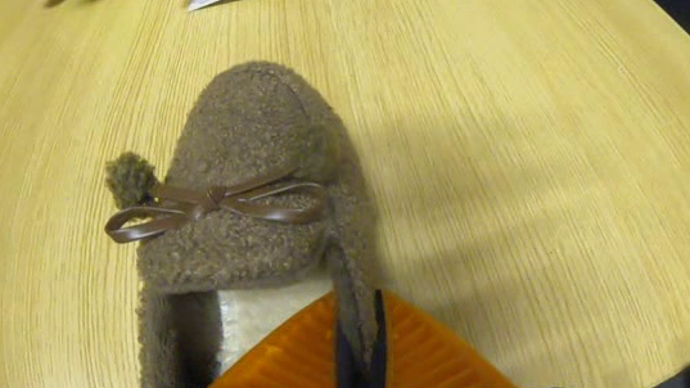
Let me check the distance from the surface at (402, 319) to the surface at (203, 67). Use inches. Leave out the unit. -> 9
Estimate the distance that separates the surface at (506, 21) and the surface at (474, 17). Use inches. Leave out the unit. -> 1
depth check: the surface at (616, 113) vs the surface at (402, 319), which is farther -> surface at (616, 113)
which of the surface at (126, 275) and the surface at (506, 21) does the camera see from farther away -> surface at (506, 21)
